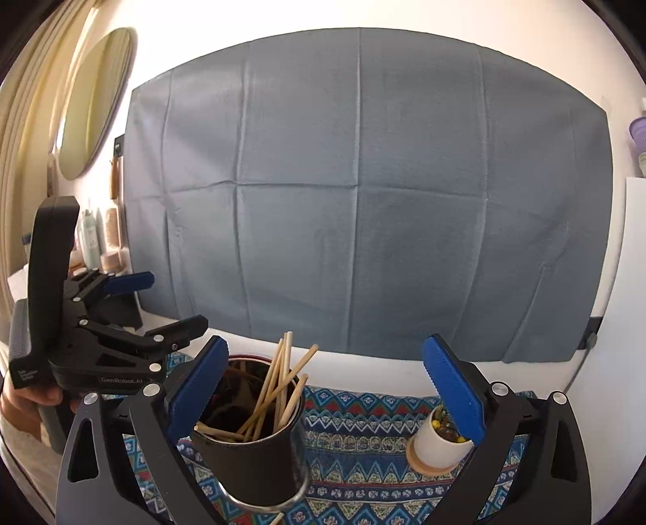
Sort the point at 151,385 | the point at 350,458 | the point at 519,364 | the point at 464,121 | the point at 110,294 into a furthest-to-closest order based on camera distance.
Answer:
the point at 519,364 > the point at 464,121 > the point at 350,458 > the point at 110,294 > the point at 151,385

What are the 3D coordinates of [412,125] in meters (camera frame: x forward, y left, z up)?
(0.314, -0.138, 0.218)

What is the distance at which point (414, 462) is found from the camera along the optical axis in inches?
8.98

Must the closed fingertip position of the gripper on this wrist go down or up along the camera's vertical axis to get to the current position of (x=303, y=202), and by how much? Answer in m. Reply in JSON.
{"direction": "up", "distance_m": 0.141}

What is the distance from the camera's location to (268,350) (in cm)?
48.3

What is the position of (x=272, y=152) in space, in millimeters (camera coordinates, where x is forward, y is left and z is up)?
(369, 80, 191)

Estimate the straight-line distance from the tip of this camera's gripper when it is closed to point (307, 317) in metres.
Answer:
0.32

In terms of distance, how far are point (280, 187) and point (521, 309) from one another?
489 mm

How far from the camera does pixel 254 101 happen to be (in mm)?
347

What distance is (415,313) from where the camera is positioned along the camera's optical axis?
399mm

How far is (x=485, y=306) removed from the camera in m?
0.37

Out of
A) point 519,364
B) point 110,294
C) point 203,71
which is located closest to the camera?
point 110,294

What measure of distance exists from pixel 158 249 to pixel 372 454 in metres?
0.57

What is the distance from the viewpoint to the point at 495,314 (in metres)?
0.37

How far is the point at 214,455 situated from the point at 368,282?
1.087ft

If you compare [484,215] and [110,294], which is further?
[484,215]

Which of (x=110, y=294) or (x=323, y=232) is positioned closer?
(x=110, y=294)

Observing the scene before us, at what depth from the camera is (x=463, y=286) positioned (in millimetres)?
367

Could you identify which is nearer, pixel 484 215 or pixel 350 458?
pixel 350 458

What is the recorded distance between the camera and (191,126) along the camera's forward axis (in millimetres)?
381

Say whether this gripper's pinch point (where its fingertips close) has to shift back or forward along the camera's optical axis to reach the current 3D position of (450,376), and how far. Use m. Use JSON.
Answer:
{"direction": "back", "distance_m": 0.049}

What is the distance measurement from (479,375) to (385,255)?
31.7 centimetres

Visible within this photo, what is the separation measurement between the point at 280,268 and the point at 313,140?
0.724 feet

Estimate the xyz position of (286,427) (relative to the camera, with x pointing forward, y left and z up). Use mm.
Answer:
(143, 24, -108)

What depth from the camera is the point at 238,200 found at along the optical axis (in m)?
0.40

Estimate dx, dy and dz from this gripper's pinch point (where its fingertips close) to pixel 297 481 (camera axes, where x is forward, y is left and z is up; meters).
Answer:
(0.050, 0.026, -0.175)

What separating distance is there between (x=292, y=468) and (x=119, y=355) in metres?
0.16
